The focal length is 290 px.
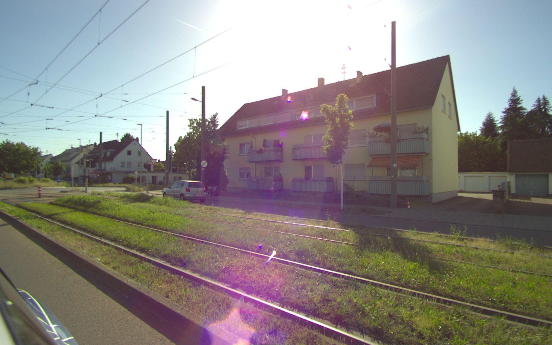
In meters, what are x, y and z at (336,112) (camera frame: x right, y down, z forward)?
(3.38, -3.01, 15.02)

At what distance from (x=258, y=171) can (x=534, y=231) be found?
23843 mm

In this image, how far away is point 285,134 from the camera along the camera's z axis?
1125 inches

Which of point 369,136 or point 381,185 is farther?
point 369,136

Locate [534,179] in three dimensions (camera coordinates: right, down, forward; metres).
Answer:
(23.84, 0.68, 26.06)

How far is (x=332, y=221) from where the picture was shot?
11001 millimetres

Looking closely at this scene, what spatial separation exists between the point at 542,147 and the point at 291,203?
25.6 meters

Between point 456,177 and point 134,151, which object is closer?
point 456,177

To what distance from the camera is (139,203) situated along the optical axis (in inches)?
671

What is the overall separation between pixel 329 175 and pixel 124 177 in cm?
5787

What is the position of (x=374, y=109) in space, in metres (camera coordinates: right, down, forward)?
(8.23, -4.84, 22.90)

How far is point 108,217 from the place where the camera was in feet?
35.0

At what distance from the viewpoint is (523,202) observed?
19.5m

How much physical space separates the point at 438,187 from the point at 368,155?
558 cm

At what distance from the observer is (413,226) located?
960cm

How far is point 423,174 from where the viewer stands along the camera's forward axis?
66.8 ft

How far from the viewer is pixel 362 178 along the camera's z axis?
23.4 metres

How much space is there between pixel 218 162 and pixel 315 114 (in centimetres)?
1117

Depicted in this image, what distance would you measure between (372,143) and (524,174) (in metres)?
16.7

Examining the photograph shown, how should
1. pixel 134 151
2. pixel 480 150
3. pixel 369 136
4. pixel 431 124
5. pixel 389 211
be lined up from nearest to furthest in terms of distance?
1. pixel 389 211
2. pixel 431 124
3. pixel 369 136
4. pixel 480 150
5. pixel 134 151

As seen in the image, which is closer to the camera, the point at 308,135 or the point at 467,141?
the point at 308,135

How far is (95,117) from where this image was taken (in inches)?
777

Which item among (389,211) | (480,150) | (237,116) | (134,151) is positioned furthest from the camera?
(134,151)
